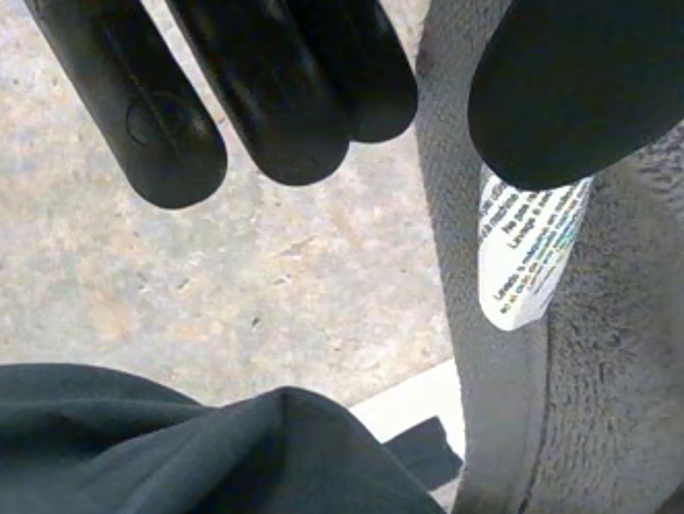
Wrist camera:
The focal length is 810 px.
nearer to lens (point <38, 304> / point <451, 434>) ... point <451, 434>
